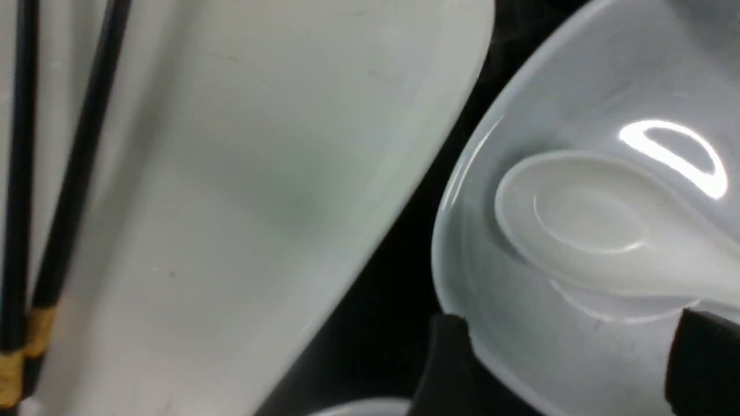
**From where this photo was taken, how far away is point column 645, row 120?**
0.155 meters.

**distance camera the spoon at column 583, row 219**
0.163 meters.

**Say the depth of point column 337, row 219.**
0.161 meters.

